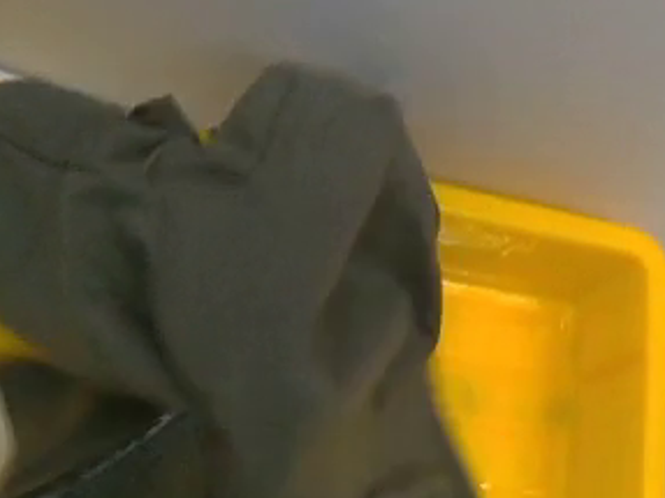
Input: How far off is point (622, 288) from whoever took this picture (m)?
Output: 0.341 m
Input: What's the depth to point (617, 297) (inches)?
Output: 13.5 in
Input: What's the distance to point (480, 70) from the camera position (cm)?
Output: 29.3 cm
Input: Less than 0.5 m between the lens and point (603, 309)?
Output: yes
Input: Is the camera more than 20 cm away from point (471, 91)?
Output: yes
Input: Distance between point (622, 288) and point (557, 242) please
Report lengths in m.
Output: 0.034 m
